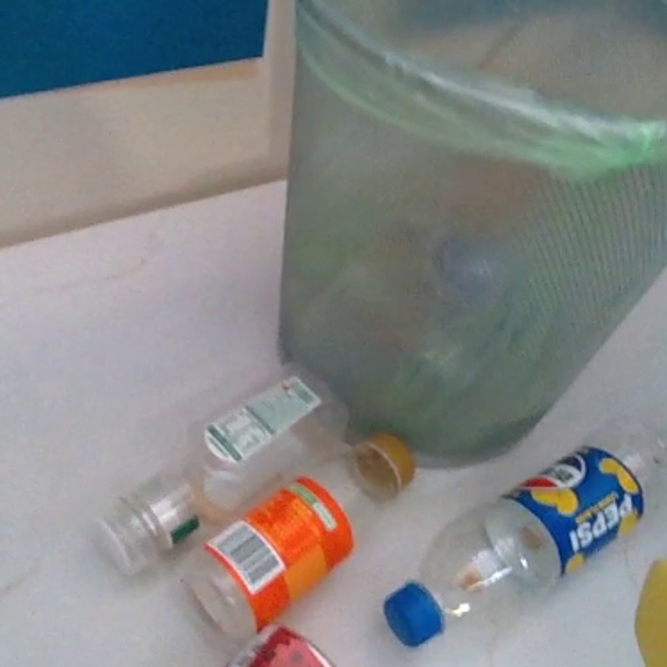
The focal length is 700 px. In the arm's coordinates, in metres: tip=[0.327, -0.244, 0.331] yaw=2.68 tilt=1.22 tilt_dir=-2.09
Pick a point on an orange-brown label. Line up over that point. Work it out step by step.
Orange-brown label: pixel (279, 551)
Where the gripper would land: below the image
Gap right in the image ≈ 0.028 m
Gap up in the image ≈ 0.135 m
Image right, in the arm's axes = (cos(yaw), sin(yaw)) = (cos(2.68), sin(2.68)) = (-0.895, 0.445)
Image up, in the arm's axes = (-sin(yaw), cos(yaw)) = (-0.445, -0.895)
Move = gap right × image right + gap up × image up = 0.028 × (-0.895, 0.445) + 0.135 × (-0.445, -0.895) = (-0.085, -0.108) m
Target = tip + move = (0.327, -0.244) + (-0.085, -0.108) = (0.242, -0.352) m
Distance to move = √((-0.085)² + (-0.108)²) = 0.137 m
Lined up before the move (within 0.02 m)? 0.137 ≥ 0.02, so no
